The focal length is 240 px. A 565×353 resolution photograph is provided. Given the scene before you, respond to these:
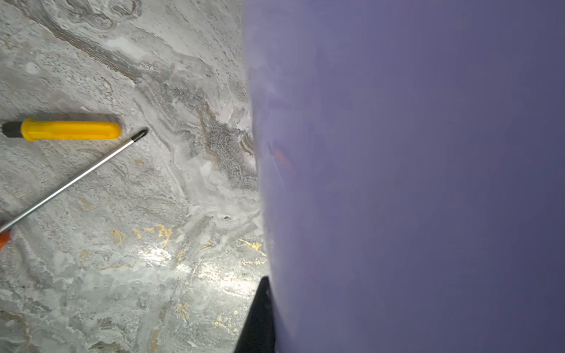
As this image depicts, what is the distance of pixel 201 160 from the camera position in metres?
0.247

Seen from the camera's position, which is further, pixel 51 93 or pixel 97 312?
pixel 97 312

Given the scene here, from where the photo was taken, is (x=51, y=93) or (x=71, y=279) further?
(x=71, y=279)

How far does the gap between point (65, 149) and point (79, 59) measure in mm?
76

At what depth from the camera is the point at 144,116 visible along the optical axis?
230 millimetres

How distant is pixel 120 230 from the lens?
242 millimetres

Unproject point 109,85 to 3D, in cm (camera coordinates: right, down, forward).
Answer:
(-15.8, -7.8, 22.1)

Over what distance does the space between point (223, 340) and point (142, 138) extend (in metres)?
0.220

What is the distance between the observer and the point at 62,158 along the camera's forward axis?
0.219 metres

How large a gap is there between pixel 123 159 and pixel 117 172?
0.012m

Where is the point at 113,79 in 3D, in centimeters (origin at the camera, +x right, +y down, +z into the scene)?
(-15.4, -8.4, 22.1)

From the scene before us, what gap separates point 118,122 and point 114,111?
0.40 inches

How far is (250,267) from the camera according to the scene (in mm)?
279

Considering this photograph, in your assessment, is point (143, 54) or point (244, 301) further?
point (244, 301)

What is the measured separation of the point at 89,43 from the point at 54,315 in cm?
23.9

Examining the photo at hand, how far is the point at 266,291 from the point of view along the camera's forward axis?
0.089 meters

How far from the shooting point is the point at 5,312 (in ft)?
0.784

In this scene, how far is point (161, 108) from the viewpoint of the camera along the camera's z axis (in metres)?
0.232

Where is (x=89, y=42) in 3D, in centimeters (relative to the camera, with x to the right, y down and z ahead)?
(-17.1, -11.2, 21.2)

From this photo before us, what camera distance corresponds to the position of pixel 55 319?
0.248m
